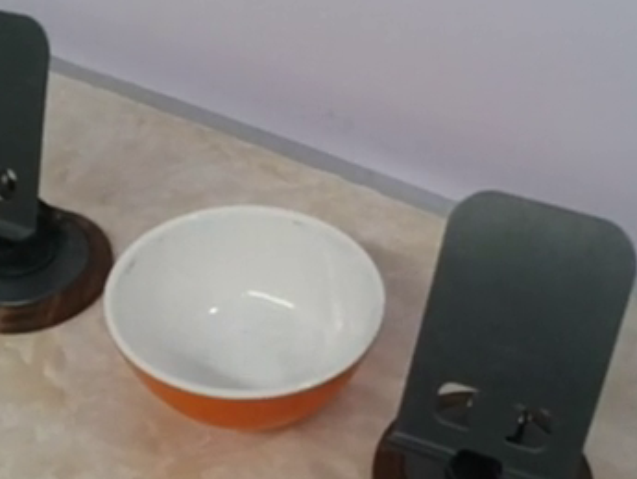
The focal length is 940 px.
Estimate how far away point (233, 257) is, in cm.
43.4
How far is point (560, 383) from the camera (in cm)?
32.3
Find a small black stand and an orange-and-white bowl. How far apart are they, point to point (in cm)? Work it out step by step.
Small black stand: at (482, 472), depth ≈ 38.1 cm
Orange-and-white bowl: at (244, 309), depth ≈ 43.6 cm
Difference in the image plane ≈ 12.1 cm
Depth difference = 43.6 - 38.1 = 5.5 cm
Straight-line distance = sqrt(difference in the image plane^2 + depth difference^2) = sqrt(12.1^2 + 5.5^2) = 13.3 cm
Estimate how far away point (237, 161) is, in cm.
55.4
